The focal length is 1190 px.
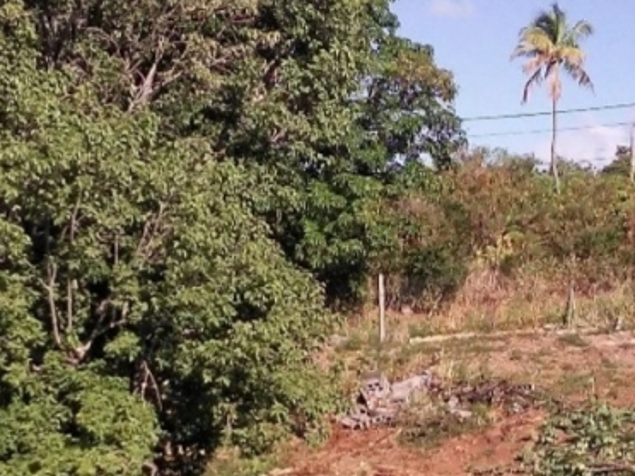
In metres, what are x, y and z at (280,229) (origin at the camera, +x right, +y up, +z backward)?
(-0.51, 0.12, -16.54)

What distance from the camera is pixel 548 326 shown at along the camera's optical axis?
2114 centimetres

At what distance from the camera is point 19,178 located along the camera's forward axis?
934 cm

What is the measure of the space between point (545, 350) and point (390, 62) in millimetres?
5240

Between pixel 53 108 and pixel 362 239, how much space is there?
9.59 m

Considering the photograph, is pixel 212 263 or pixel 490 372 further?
pixel 490 372

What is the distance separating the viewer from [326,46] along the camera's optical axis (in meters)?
13.2

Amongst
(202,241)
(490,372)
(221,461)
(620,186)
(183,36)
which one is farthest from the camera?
(620,186)

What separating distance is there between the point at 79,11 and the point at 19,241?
3352mm

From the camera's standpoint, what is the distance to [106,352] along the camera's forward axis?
10.0 metres

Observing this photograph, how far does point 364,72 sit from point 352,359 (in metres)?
5.66

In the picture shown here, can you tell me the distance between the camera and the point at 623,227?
23.3 m

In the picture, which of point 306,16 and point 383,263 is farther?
point 383,263

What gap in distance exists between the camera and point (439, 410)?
16357 mm

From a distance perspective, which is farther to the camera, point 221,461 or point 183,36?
point 221,461

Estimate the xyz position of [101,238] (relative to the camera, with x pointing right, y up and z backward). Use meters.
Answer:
(-1.80, 0.00, -9.90)

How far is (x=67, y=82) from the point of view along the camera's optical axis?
1095 cm

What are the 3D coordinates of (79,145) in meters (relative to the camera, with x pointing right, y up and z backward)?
(-1.89, 0.73, -9.41)

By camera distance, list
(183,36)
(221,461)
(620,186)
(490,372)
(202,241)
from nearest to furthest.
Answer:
1. (202,241)
2. (183,36)
3. (221,461)
4. (490,372)
5. (620,186)

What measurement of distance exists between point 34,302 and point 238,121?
3.68 meters

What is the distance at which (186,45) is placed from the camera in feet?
39.8

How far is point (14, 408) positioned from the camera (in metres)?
9.72

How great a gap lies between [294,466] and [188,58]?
5.80 meters
